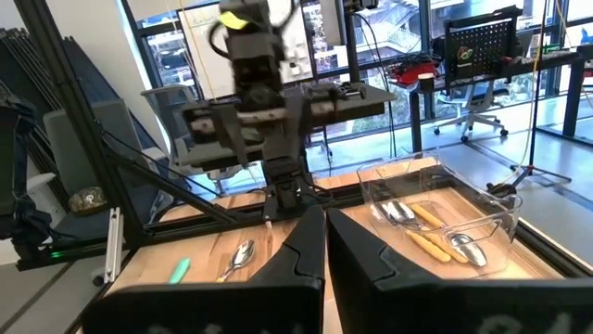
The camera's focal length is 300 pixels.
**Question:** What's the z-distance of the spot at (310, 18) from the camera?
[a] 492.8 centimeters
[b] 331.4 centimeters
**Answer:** b

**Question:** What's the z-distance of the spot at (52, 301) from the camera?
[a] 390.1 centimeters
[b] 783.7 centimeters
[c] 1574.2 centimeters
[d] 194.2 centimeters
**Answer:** d

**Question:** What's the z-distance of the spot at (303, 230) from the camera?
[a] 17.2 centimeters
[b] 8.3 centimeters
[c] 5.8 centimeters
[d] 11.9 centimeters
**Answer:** b

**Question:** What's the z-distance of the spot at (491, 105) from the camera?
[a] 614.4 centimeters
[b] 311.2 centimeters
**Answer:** b

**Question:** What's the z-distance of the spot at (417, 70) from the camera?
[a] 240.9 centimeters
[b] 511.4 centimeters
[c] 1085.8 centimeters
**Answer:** a

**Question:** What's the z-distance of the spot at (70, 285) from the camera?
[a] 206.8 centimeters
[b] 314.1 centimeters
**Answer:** a

